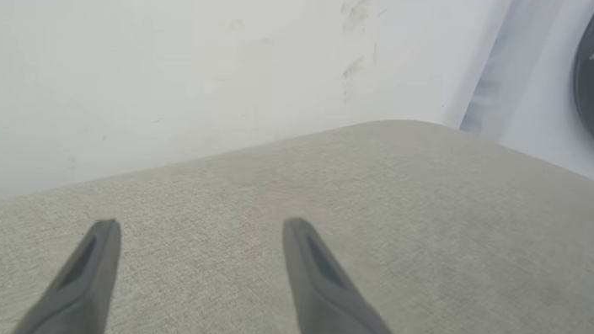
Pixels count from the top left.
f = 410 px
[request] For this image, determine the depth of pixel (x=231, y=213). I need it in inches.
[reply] 11.0 inches
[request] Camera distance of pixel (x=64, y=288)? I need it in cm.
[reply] 7.1 centimeters
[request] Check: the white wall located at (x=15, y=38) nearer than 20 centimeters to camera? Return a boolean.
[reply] False
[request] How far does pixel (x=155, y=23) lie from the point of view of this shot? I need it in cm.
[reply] 45.2 centimeters
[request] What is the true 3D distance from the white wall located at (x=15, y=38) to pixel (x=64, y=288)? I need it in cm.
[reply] 38.7 centimeters
